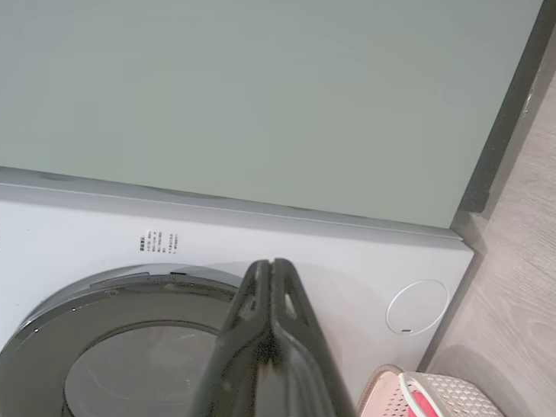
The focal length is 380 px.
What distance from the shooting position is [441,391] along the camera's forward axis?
535 millimetres

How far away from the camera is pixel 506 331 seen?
0.565 m

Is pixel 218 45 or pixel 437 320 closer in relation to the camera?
pixel 218 45

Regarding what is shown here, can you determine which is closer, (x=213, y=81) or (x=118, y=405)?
(x=213, y=81)

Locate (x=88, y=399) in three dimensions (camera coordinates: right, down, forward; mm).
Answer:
(-323, 327, 601)

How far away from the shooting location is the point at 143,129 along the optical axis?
456mm

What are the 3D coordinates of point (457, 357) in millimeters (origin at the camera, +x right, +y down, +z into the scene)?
(324, 268, 651)

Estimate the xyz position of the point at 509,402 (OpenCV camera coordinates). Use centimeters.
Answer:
(34.8, 29.0, 53.5)

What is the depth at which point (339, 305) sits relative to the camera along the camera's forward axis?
0.594 metres

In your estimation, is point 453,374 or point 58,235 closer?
point 58,235

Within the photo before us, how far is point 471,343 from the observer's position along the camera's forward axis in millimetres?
628

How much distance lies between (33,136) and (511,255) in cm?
68.8

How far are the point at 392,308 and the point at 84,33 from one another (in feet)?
1.892

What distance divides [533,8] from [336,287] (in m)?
0.459

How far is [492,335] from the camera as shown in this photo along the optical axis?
1.940ft

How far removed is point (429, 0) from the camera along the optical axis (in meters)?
0.472

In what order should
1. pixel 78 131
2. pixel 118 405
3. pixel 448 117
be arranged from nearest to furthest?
pixel 78 131 < pixel 448 117 < pixel 118 405

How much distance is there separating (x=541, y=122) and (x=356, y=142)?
0.993ft

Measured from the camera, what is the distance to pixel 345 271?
1.876ft

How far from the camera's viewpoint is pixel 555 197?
1.747 feet

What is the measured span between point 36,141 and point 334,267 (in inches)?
16.74

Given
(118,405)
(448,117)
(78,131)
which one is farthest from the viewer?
(118,405)

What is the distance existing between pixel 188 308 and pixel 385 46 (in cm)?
43.0
